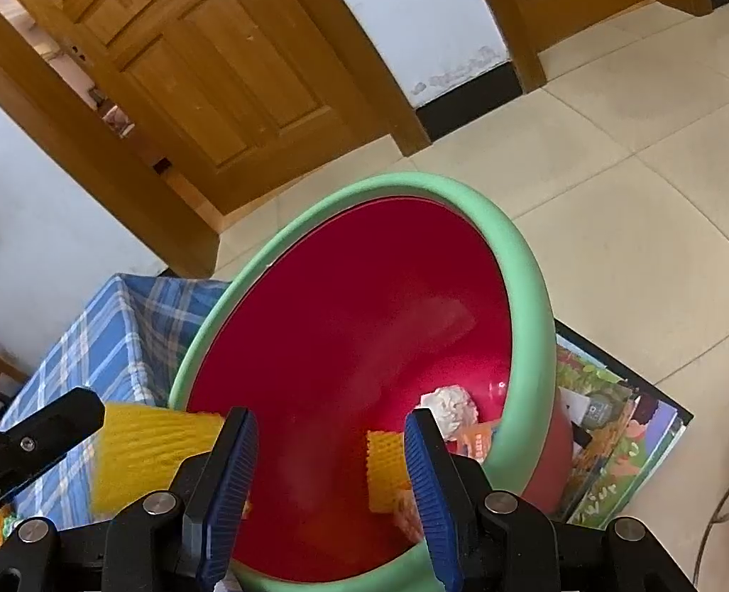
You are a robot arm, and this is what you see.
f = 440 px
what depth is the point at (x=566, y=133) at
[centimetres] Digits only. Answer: 104.0
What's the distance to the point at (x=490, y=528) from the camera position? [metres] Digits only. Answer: 0.070
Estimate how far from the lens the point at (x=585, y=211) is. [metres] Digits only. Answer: 0.866
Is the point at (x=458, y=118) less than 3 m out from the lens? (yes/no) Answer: Yes.
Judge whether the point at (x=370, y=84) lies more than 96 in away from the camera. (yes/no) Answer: No.
